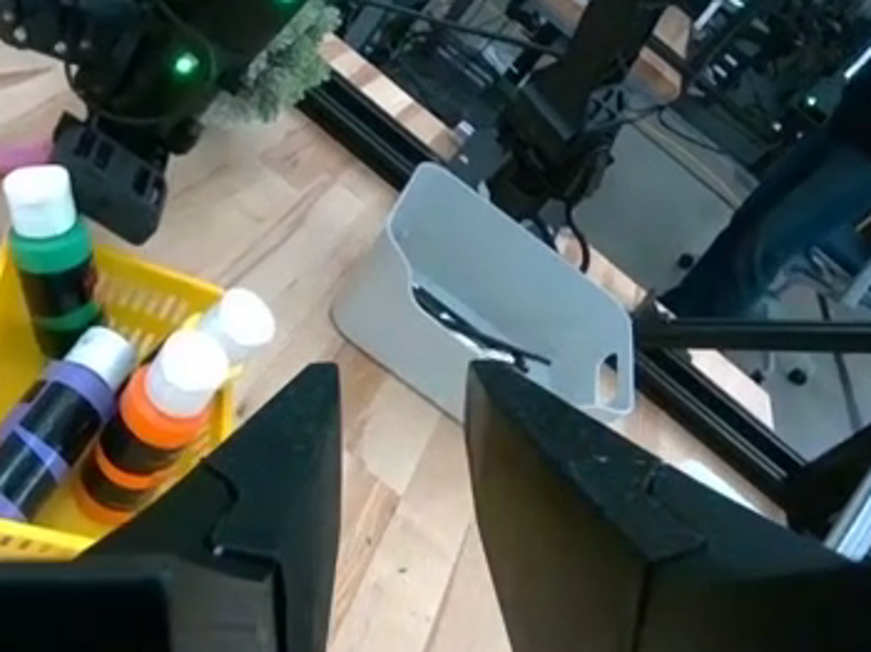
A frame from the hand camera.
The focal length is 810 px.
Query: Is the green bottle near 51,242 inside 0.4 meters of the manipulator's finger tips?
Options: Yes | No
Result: Yes
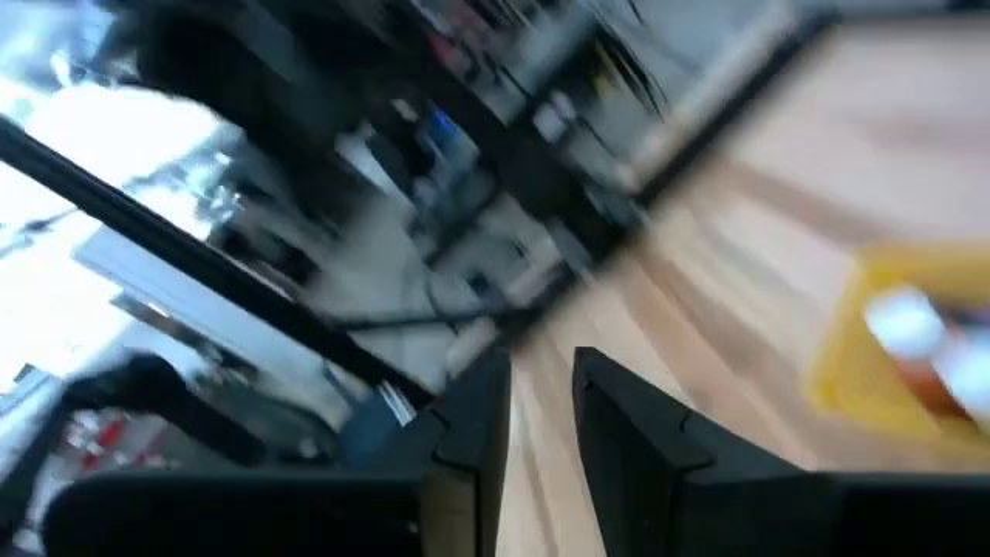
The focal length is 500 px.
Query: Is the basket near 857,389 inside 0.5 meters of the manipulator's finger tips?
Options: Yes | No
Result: Yes
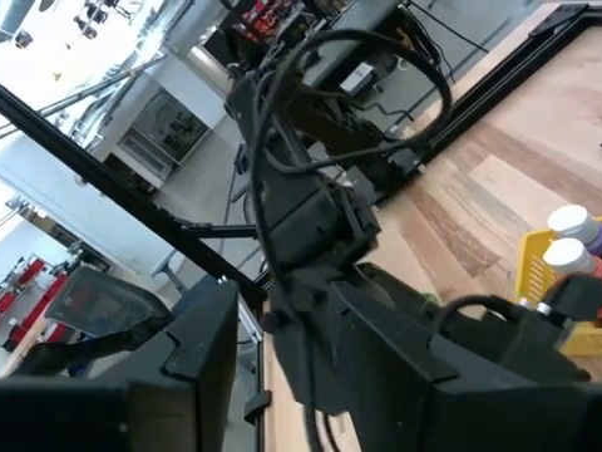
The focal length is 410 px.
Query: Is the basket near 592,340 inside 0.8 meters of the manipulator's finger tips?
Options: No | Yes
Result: Yes
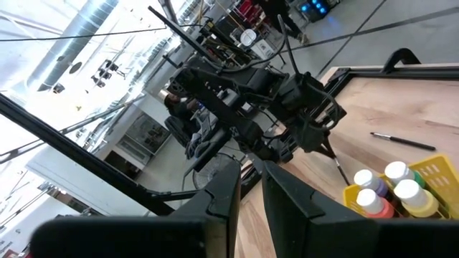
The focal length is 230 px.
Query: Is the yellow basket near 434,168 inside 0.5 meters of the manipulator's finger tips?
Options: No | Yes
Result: Yes
